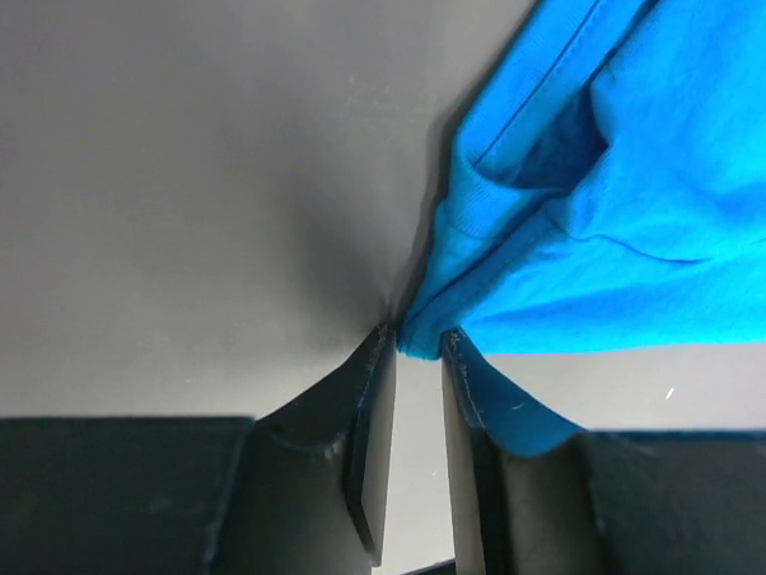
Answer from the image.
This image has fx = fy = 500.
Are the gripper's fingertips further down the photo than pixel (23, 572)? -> no
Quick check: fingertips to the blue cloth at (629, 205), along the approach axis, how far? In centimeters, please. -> 2.1
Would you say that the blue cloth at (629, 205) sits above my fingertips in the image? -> yes
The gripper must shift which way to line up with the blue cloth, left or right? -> right
